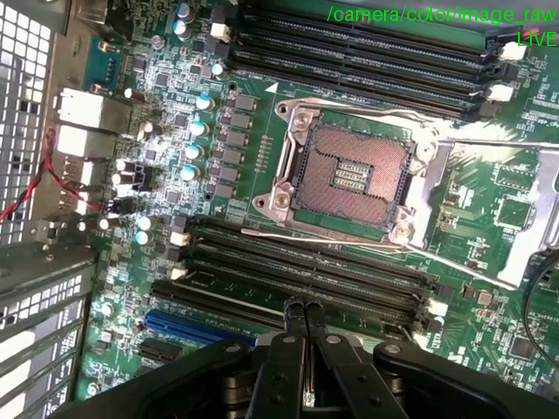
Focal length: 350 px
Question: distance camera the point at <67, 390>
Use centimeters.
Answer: Approximately 22.8 cm

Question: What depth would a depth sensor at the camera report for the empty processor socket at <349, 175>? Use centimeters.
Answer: Approximately 19.6 cm

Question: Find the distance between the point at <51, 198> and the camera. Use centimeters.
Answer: Approximately 19.5 cm

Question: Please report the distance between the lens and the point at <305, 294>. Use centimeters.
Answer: Approximately 20.6 cm

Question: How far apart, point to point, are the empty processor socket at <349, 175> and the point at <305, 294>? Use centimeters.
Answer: Approximately 7.5 cm

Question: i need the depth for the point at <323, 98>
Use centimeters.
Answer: Approximately 19.5 cm

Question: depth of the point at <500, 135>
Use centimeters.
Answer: Approximately 18.5 cm

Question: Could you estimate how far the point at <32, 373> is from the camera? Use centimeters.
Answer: Approximately 19.0 cm

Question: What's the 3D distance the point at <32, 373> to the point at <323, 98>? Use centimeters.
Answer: Approximately 22.5 cm

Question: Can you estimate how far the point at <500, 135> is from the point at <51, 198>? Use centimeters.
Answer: Approximately 25.2 cm

